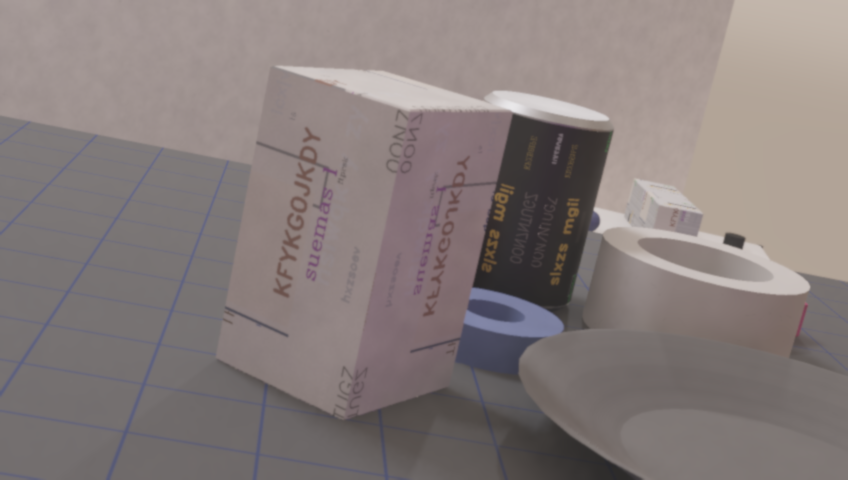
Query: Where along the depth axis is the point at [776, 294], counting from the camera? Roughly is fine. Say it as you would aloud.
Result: Sixty-seven centimetres.
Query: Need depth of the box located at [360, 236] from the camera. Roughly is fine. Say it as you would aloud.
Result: Fifty centimetres.
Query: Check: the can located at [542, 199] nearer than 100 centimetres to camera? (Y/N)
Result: Y.
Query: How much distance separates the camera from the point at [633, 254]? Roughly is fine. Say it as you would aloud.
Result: Sixty-nine centimetres.
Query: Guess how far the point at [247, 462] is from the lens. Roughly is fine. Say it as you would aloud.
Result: Forty-six centimetres.
